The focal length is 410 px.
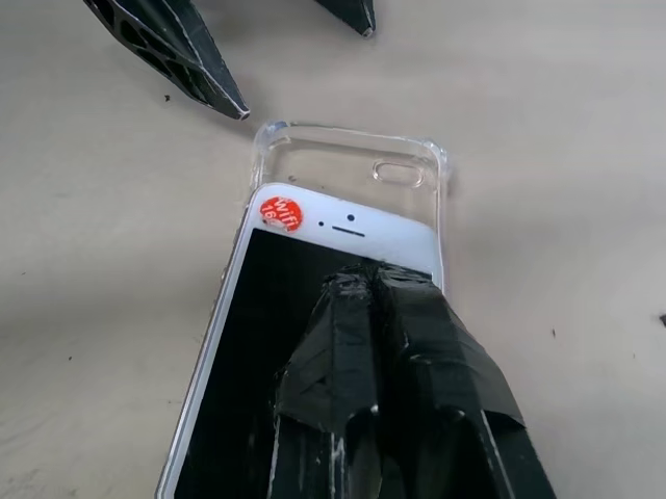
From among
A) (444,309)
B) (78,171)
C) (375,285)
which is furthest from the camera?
(78,171)

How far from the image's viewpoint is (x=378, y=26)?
5.91 inches

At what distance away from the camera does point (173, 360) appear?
0.104 m

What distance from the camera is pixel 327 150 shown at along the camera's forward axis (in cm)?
13.5

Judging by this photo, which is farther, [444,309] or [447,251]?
[447,251]

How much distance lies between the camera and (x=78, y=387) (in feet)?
0.330

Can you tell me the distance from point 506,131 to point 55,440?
15.7cm

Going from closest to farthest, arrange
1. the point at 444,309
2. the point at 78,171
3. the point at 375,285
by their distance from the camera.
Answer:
the point at 444,309 → the point at 375,285 → the point at 78,171

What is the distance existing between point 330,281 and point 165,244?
49 millimetres

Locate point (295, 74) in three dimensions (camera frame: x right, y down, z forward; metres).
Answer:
(-0.011, -0.060, 0.141)

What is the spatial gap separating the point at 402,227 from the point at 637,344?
0.245 feet

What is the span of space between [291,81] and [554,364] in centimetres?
11.9

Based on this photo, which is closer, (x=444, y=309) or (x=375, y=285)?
(x=444, y=309)

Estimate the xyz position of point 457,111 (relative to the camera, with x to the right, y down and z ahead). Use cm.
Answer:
(4.4, -4.7, 14.0)

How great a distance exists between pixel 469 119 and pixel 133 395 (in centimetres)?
13.2

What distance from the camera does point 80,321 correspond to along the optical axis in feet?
0.349

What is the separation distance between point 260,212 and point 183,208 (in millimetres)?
23

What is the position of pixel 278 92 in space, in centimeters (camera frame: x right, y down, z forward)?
(-1.7, -5.3, 13.8)

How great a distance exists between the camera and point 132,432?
0.320 ft

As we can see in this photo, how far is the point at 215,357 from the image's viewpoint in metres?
0.104

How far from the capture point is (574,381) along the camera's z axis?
0.360 feet

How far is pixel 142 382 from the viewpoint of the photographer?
0.334 feet

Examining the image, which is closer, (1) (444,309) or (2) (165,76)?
(1) (444,309)
